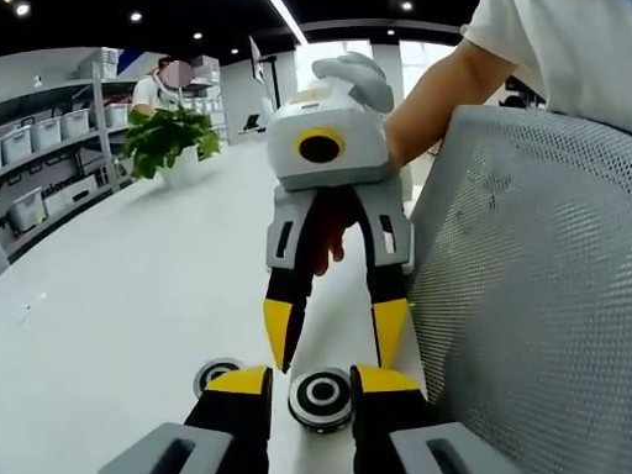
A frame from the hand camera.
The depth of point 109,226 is 55 centimeters.
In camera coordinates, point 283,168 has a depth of 16 centimeters.
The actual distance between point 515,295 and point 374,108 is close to 15 centimeters.
